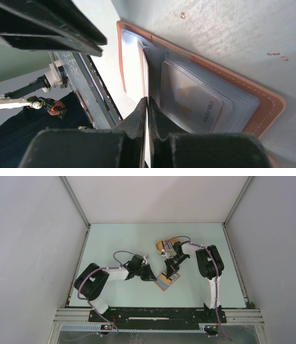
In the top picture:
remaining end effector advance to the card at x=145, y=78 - 0.5 inches.
